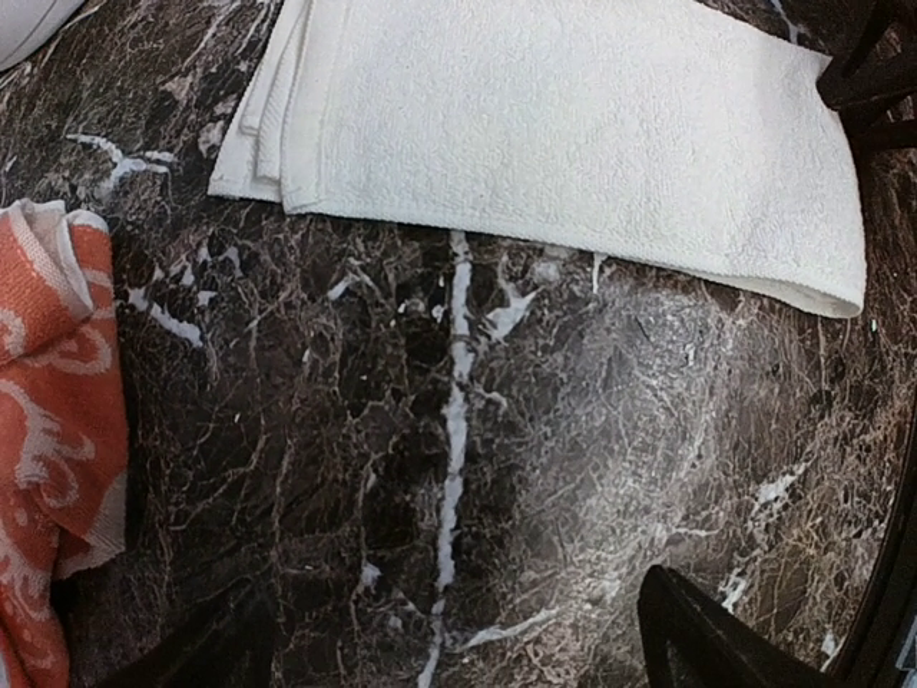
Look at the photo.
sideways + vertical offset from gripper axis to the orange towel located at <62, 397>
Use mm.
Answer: Left by 136 millimetres, up by 16 millimetres
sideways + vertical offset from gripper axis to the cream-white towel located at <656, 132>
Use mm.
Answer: Right by 70 millimetres, up by 94 millimetres
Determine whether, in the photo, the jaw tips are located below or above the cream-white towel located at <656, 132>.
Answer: Below
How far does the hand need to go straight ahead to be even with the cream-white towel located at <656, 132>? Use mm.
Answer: Approximately 105 millimetres
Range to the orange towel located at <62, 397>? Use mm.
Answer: Approximately 133 millimetres
